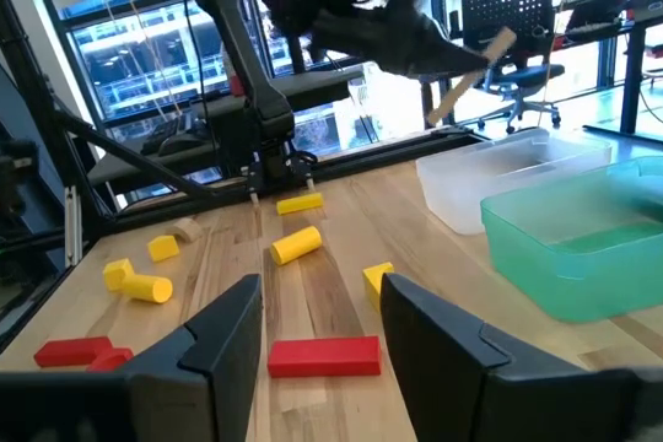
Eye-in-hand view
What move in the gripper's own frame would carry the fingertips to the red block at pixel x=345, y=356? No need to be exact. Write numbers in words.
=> Three centimetres to the right, fifteen centimetres down, sixteen centimetres forward
